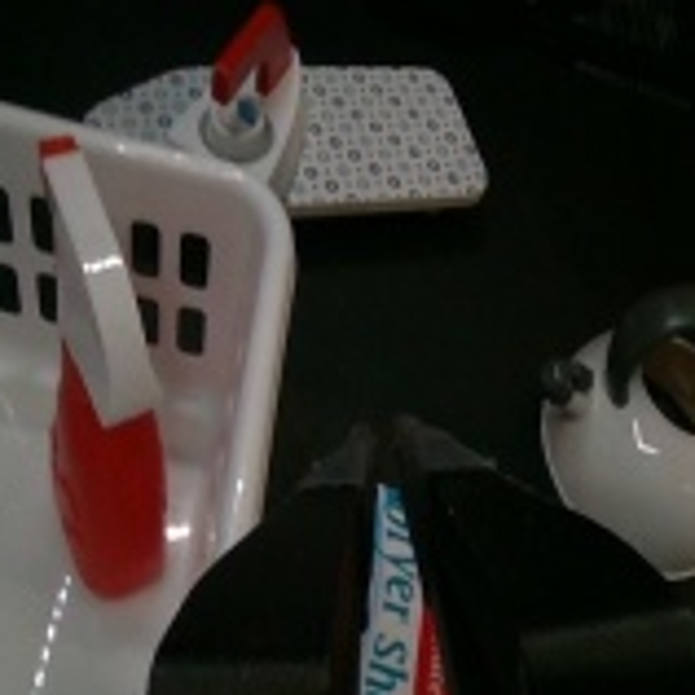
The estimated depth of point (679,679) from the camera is 7 cm.
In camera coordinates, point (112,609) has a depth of 26 cm.
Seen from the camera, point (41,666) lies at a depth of 25 cm.
